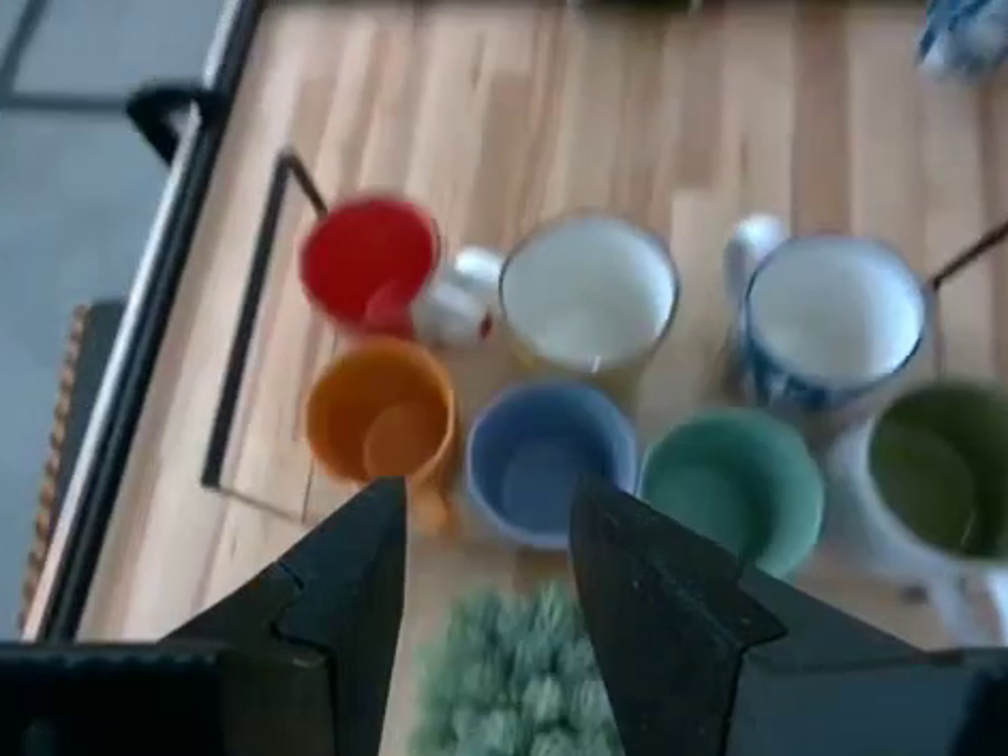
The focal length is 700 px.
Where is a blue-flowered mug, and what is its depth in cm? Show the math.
Pixel: (827, 292)
Edge pixels: (797, 413), (838, 235)
Apparent span = √((838 − 797)² + (413 − 235)²) = 183 px
Physical span ≈ 9.6 cm
Distance from the camera = focal length × physical span / apparent span = 700 × 9.6 / 183 = 36.7 cm
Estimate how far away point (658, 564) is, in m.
0.076
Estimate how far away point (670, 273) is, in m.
0.364
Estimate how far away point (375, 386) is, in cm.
42.1
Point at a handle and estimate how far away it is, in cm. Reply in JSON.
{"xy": [161, 101], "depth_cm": 64.1}
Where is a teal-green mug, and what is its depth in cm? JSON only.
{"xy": [732, 474], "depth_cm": 42.0}
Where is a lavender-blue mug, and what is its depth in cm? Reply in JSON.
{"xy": [551, 435], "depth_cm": 43.6}
